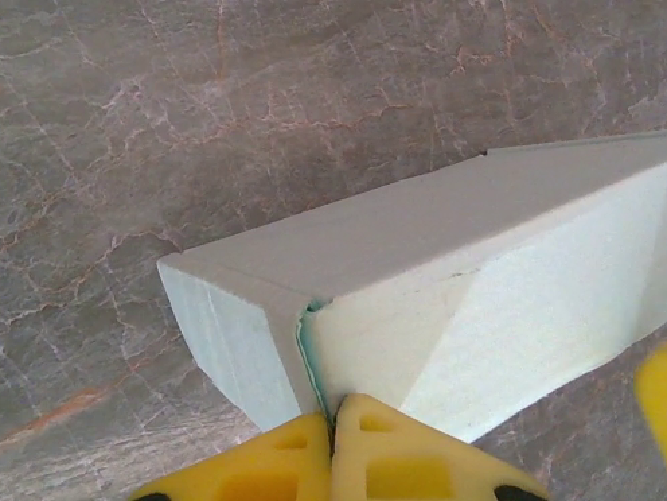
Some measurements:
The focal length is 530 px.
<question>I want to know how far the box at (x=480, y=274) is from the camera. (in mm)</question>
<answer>That's 104 mm.</answer>
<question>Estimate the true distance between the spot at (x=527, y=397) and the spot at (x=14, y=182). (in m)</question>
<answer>~0.147 m</answer>
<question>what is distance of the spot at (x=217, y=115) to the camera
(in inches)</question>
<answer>The camera is 7.0 in from the spot at (x=217, y=115).</answer>
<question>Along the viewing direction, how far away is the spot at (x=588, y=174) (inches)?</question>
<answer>Approximately 5.5 in.</answer>
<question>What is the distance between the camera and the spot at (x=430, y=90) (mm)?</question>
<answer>The depth is 221 mm.</answer>
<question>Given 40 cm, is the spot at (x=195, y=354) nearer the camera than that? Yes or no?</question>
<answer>yes</answer>
